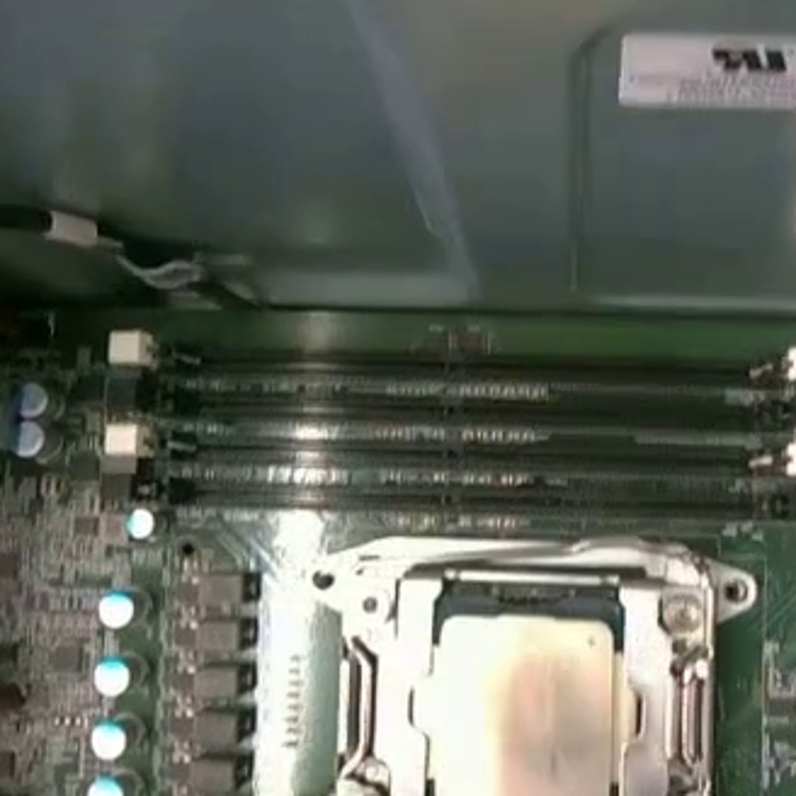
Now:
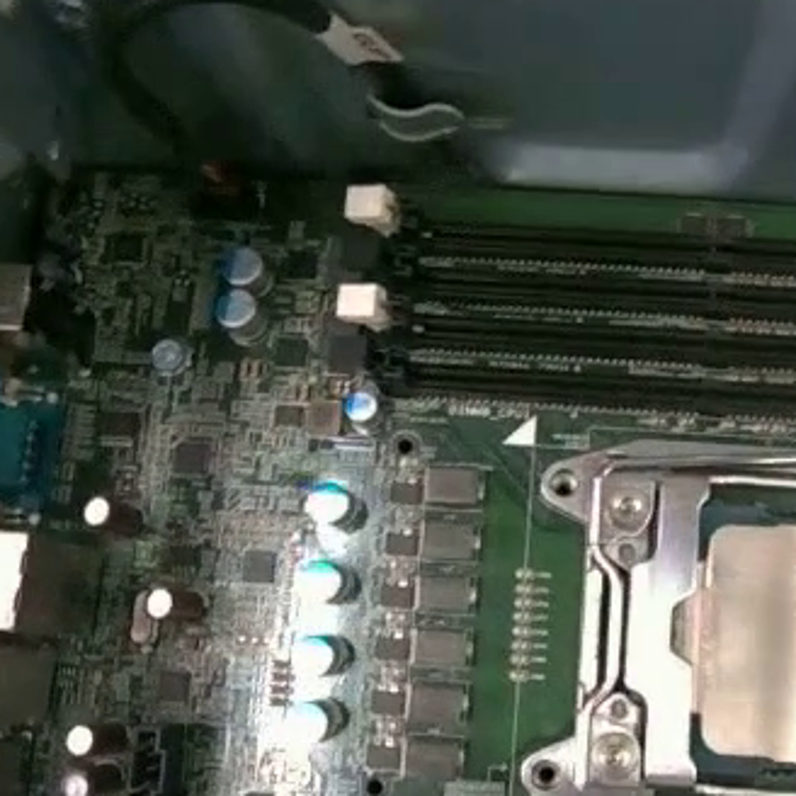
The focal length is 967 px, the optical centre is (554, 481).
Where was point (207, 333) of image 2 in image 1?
[10, 453]
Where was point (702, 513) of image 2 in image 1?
[436, 606]
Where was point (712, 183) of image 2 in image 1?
[450, 298]
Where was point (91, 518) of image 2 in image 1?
out of view
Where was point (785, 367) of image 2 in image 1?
[516, 469]
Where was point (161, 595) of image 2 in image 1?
out of view
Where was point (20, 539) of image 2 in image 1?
out of view
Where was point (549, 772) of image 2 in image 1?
out of view
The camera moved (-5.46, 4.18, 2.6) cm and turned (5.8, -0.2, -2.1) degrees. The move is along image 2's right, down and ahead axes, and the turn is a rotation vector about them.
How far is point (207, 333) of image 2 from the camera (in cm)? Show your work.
Match in image 1: (10, 453)
Lens distortion: small
Without the rotation = (10, 453) rotated by (-5.8, 0.2, 2.1) degrees = (13, 531)
Parallax in y = 531 - 333 = 198 px
Pixels from centre = 531 - 481 = 50 px
Depth = (focal length · move down - pixels from centre · move ahead) / parallax = (967 · 4.18 - 50 · 2.6) / 198 = (4042.06 - 130) / 198 = 3912.06 / 198 = 19.8 cm
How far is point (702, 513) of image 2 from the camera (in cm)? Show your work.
Match in image 1: (436, 606)
Lens distortion: small
Without the rotation = (436, 606) rotated by (-5.8, 0.2, 2.1) degrees = (431, 703)
Parallax in x = 431 - 702 = -271 px
Pixels from centre = 431 - 554 = -123 px
Depth = (focal length · move right - pixels from centre · move ahead) / parallax = (967 · (-5.46) - (-123) · 2.6) / (-271) = (-5279.82 - (-319.8)) / (-271) = -4960.02 / (-271) = 18.3 cm
